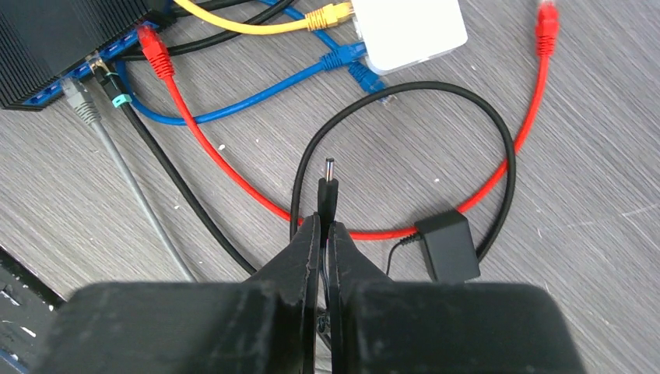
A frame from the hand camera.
**Question:** How far is the surface at x=249, y=320 from me, looking through this camera? No need to be exact.
**Answer:** 3 cm

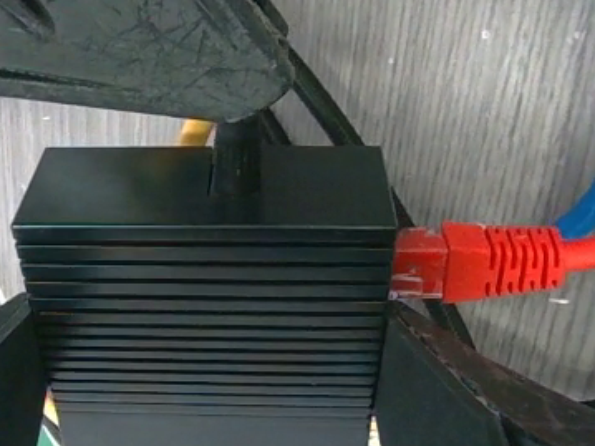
**Question:** How far is the surface at x=214, y=324 from me, looking through this camera? No need to be exact.
**Answer:** 13 cm

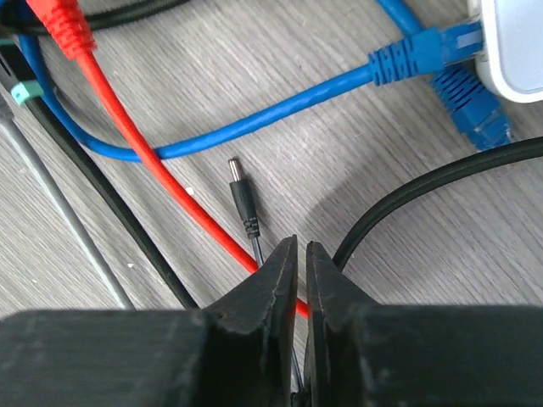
**Question:** How far is the surface at x=184, y=36 from me, looking through this camera? No need to be exact.
**Answer:** 15 cm

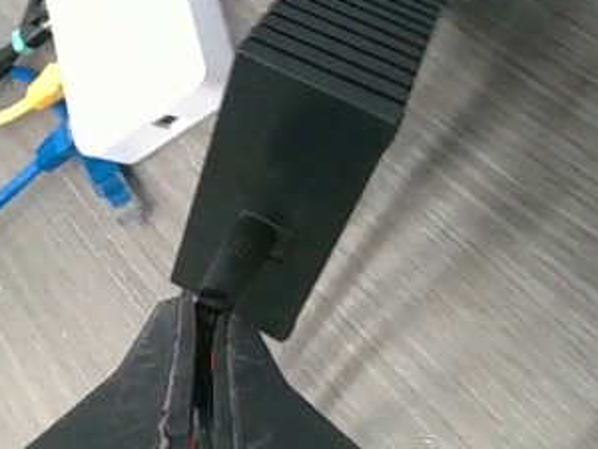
**Question:** How far is the surface at x=32, y=328 from me, looking through this camera? No need to be exact.
**Answer:** 38 cm

